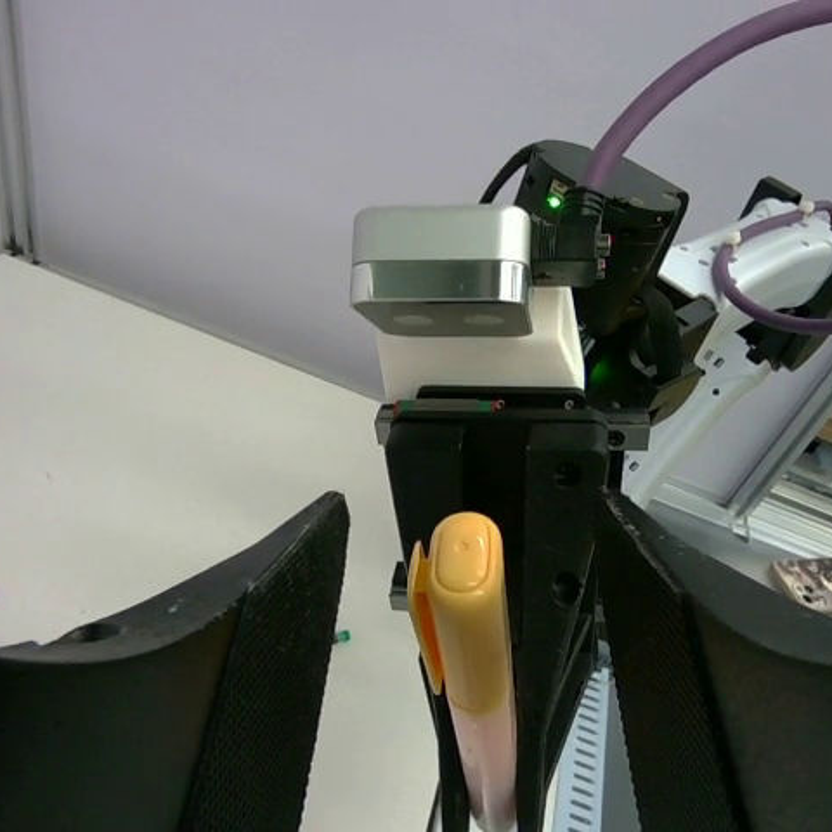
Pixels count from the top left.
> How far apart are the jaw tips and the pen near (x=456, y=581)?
around 3.0 centimeters
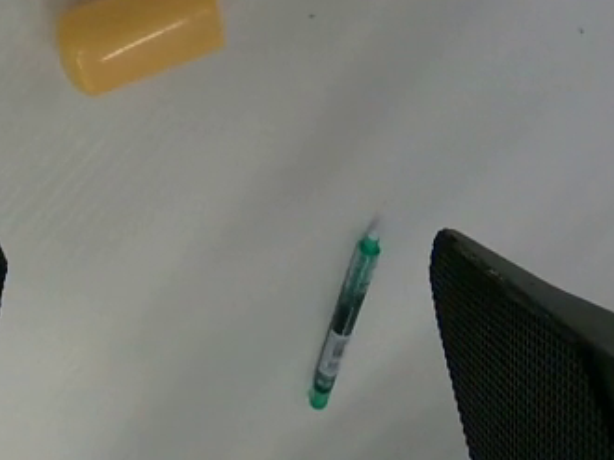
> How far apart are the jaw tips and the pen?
around 16.6 centimeters
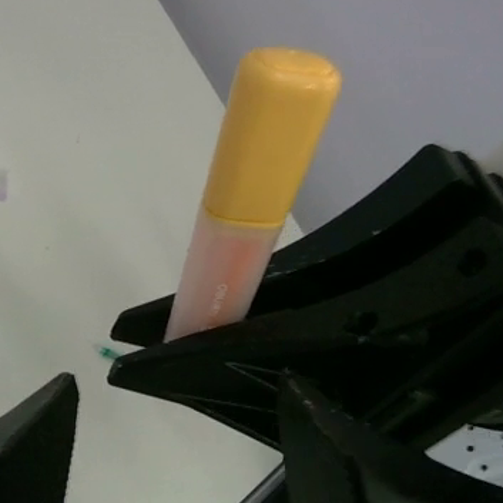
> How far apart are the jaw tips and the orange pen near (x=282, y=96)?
around 7.6 centimeters
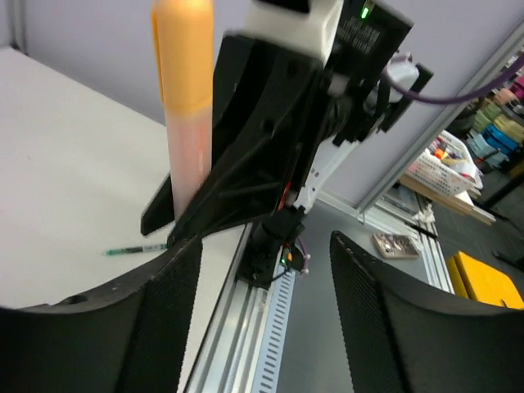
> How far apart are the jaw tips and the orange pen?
around 9.2 centimeters
